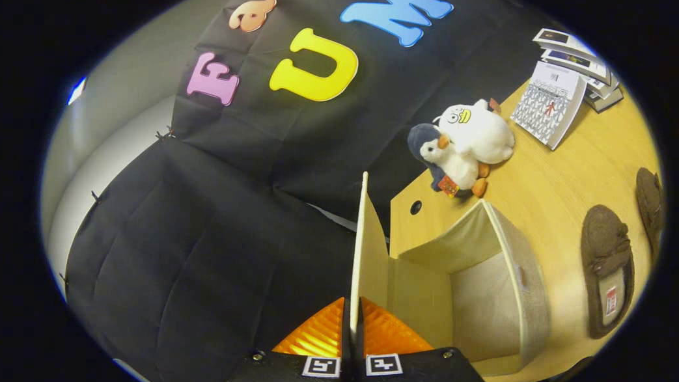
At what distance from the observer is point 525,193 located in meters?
0.32

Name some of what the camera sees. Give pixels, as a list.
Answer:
- thin beige lid (364,246)

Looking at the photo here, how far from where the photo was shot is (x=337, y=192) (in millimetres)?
1039

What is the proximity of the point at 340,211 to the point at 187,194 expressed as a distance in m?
0.78

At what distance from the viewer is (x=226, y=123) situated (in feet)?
2.88

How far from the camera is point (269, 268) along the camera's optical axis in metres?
0.78

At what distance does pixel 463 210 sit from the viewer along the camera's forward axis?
49.0cm

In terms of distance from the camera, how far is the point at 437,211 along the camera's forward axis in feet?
1.94

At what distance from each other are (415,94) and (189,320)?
4.044ft

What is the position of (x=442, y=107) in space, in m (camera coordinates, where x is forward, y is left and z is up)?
(0.677, -0.372, 0.370)

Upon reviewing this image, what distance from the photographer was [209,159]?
96.2 cm

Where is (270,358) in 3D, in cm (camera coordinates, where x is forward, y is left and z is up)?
(5.4, 2.9, -7.3)

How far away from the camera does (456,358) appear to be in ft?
0.15

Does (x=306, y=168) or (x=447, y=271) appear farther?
(x=306, y=168)

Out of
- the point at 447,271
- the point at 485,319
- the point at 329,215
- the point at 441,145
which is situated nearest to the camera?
the point at 485,319

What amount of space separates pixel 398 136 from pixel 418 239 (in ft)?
1.52

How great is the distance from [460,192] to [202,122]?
3.805ft

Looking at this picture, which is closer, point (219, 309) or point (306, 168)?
point (219, 309)
